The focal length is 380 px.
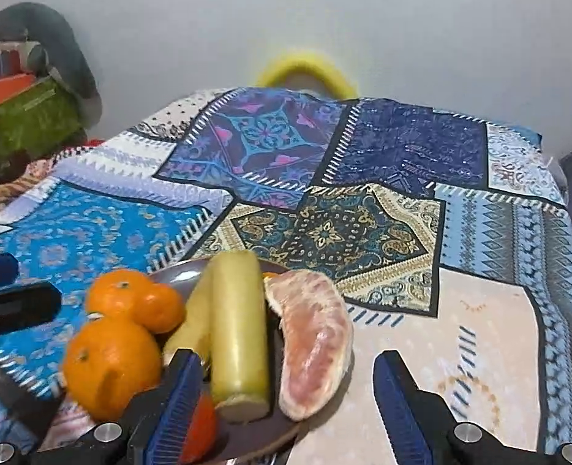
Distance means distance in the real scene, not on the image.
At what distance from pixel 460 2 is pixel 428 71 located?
27.3 centimetres

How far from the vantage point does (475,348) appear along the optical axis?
0.25 m

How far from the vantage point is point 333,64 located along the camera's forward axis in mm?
1197

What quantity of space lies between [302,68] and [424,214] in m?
0.98

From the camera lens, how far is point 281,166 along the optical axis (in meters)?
0.49

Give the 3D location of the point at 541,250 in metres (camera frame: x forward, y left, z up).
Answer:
(0.344, -0.277, -0.014)

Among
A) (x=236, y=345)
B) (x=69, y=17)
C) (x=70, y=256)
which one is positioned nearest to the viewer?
(x=236, y=345)

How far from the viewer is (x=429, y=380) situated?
231 millimetres

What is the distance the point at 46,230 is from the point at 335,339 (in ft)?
1.12

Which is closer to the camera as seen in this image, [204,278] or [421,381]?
[421,381]

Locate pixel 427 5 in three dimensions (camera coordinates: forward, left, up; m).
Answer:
(0.990, -0.442, 0.730)

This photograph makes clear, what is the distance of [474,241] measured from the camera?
367mm

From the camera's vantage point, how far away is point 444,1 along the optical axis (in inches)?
37.98

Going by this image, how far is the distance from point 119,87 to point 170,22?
369 mm

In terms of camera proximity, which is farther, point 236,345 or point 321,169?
point 321,169

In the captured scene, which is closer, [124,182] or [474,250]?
[474,250]

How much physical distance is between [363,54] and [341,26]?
12.0 cm

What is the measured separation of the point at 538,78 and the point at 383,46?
0.55 metres

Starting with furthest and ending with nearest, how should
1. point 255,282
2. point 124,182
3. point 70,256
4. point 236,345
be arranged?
1. point 124,182
2. point 70,256
3. point 255,282
4. point 236,345

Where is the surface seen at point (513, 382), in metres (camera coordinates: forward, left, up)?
(0.222, -0.165, -0.104)

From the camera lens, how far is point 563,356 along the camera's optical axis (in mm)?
229

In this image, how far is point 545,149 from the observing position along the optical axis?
1.15 metres

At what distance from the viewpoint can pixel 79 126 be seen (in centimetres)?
149.8
